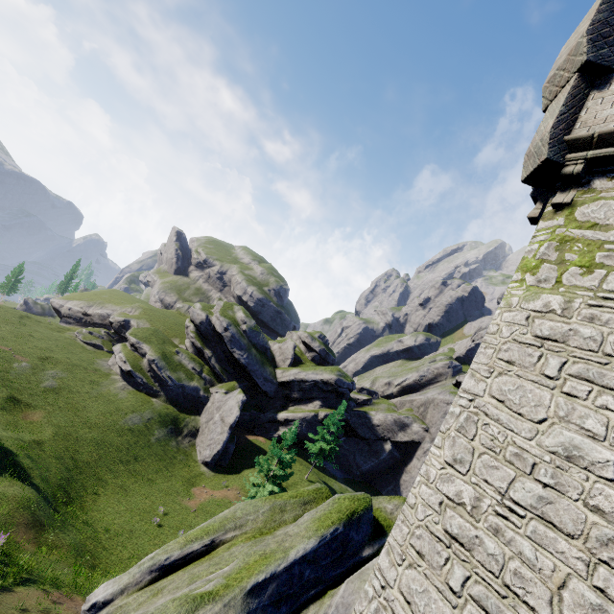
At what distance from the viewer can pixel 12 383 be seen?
30.0m

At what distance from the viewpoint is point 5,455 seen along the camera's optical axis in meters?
22.3

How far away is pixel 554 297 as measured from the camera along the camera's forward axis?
542 cm

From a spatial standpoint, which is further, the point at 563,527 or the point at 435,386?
the point at 435,386

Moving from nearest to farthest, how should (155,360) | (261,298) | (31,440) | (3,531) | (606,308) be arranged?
(606,308), (3,531), (31,440), (155,360), (261,298)

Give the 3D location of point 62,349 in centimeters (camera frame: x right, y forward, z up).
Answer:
(-3171, 3988, -555)

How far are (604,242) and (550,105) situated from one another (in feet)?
13.3

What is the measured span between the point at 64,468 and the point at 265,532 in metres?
26.3

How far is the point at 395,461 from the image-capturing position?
156 ft

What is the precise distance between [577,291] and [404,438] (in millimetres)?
47077

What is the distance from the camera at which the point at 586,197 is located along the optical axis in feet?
18.9

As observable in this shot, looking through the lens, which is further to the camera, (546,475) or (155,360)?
(155,360)

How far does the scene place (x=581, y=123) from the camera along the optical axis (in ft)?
19.9

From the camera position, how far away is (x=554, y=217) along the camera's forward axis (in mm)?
6098

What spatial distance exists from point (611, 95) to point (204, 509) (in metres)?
36.6

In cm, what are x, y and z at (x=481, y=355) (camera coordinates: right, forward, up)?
(340, 600, -95)

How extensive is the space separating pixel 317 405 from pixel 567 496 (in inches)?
1661

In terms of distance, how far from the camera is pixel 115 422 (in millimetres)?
33281

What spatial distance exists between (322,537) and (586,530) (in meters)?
6.04

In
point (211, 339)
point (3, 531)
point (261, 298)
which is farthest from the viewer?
point (261, 298)

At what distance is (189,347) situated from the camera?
48156 mm

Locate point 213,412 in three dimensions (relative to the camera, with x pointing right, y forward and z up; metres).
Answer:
(-12.41, 40.72, -13.93)

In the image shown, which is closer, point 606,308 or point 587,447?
point 587,447
